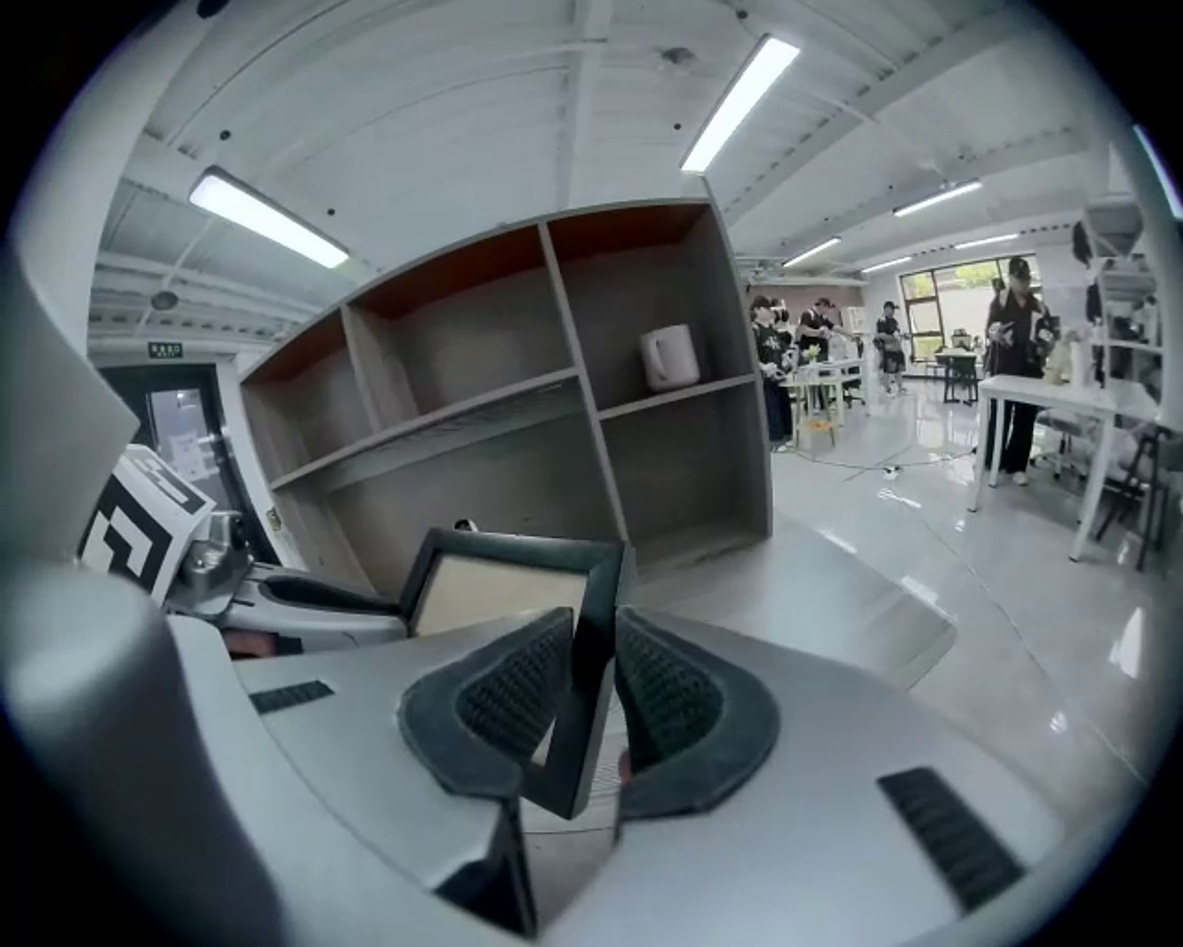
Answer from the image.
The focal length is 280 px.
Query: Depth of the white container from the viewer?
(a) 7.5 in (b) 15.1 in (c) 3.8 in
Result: b
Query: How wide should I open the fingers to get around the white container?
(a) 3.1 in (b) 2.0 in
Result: a
